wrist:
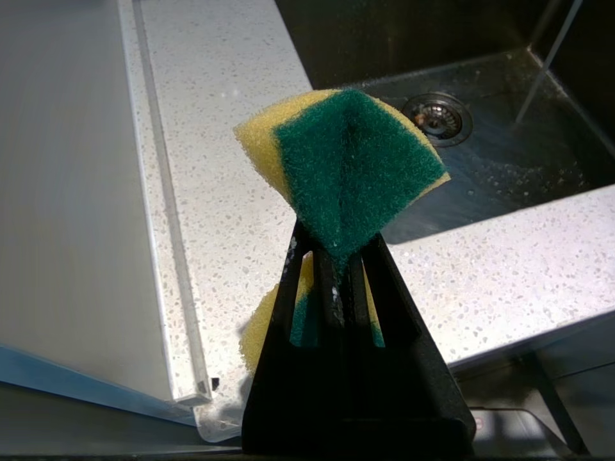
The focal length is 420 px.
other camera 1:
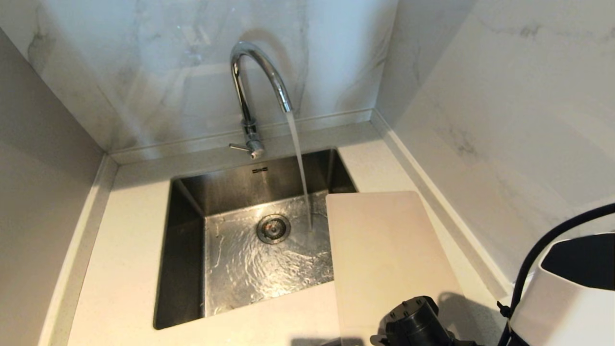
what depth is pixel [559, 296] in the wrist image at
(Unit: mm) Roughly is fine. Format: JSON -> {"value_mm": 322}
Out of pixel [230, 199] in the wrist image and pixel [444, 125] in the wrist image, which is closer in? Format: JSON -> {"value": "pixel [230, 199] in the wrist image"}
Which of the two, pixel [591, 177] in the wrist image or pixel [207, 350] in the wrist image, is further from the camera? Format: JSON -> {"value": "pixel [591, 177] in the wrist image"}
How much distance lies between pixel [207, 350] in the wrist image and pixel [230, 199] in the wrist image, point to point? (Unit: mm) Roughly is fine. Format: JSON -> {"value_mm": 132}
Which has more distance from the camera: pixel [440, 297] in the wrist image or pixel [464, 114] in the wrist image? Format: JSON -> {"value": "pixel [464, 114] in the wrist image"}
